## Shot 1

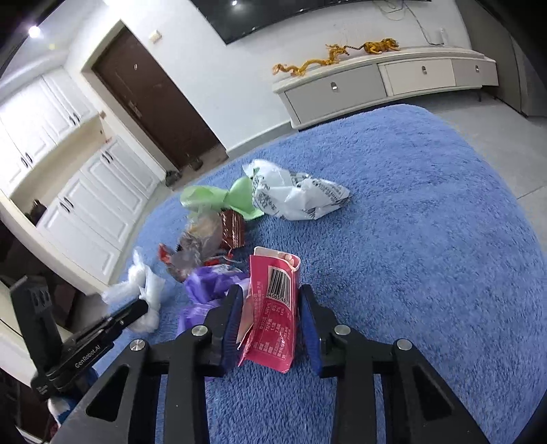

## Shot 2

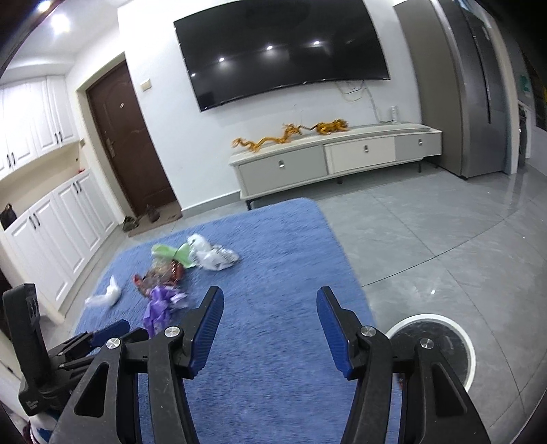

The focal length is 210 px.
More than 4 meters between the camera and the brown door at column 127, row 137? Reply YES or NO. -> NO.
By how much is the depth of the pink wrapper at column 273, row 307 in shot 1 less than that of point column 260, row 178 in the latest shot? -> 1.30 meters.
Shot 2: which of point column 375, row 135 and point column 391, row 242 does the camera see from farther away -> Point column 375, row 135.
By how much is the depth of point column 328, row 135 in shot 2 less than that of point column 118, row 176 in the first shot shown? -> 0.36 meters.
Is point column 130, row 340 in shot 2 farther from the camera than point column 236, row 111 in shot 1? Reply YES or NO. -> NO.
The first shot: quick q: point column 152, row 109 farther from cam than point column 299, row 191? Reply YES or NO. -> YES.
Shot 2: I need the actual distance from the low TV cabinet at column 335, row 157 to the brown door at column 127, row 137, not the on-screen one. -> 2.26 meters.
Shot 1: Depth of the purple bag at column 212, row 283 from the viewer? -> 0.14 meters.
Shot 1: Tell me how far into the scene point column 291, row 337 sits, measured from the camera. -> 0.10 meters.
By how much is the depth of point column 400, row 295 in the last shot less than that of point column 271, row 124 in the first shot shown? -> 0.72 meters.
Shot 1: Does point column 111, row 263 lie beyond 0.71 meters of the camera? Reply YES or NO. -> YES.
